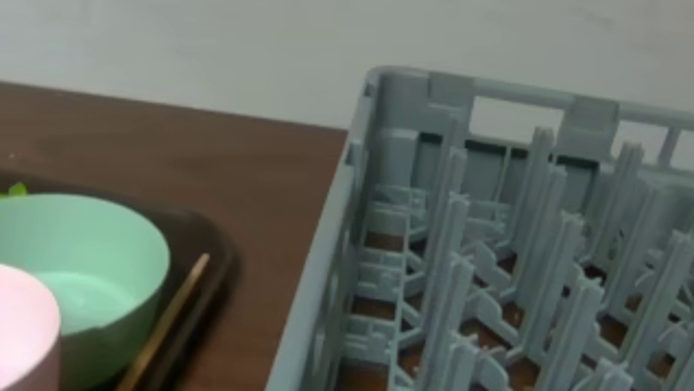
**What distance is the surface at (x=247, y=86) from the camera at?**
615mm

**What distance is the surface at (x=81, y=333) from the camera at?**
280mm

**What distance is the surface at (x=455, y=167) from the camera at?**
434mm

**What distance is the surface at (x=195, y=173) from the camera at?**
507mm

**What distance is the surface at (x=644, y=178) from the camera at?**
430mm

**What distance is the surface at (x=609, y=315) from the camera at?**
408mm

